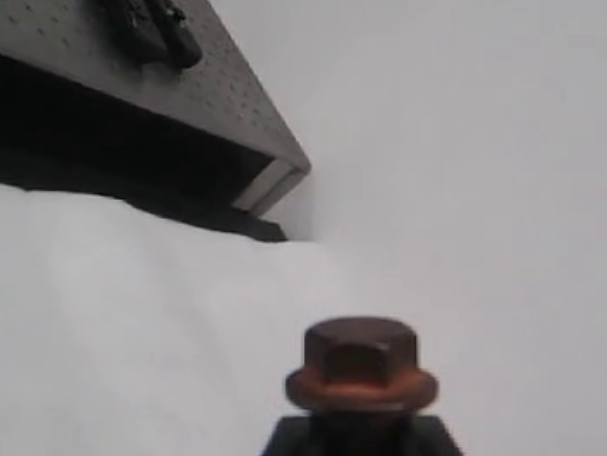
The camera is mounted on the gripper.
The depth of the copper bolt at 360,362 is 108 mm.
Ranking point 93,38 and point 164,413 by depth, the farther comes out as point 93,38.
From point 116,162 to the copper bolt at 360,362 it is 643 mm.
